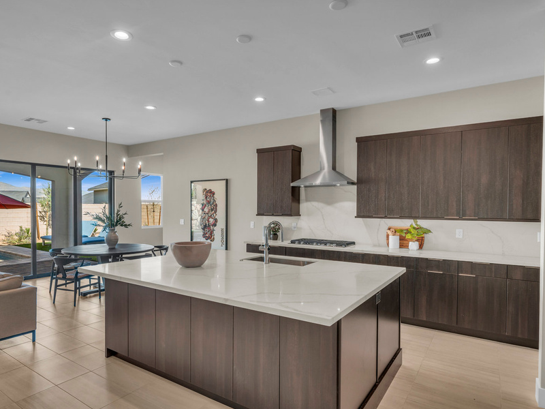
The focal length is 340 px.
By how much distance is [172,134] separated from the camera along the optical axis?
661 cm

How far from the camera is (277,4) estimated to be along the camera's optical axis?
2395mm

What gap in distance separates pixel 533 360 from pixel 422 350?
36.4 inches

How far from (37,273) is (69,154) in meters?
2.34

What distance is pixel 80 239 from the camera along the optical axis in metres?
6.85

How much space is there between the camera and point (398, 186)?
443cm

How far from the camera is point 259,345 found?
6.88 feet

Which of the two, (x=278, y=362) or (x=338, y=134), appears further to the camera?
(x=338, y=134)

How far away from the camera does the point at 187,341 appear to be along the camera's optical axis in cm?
241

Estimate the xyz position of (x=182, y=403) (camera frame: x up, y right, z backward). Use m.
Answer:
(-1.38, -0.62, -2.30)

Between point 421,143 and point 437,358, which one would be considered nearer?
point 437,358

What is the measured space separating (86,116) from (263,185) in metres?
2.93

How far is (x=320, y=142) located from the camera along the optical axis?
5.00 metres

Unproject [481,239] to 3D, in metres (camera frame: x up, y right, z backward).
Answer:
(-0.41, 2.43, -4.11)

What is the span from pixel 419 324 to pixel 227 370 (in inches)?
106

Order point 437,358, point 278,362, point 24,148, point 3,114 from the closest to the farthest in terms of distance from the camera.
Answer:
point 278,362, point 437,358, point 3,114, point 24,148

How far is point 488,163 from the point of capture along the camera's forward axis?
389 centimetres

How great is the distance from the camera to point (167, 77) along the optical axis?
3661mm

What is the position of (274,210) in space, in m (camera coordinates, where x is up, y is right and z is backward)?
(-0.10, 0.02, -5.34)

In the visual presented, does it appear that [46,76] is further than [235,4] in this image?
Yes

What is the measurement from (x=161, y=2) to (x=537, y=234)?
4.24m

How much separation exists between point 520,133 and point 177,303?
383cm

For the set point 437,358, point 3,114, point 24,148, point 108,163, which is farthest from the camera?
point 108,163
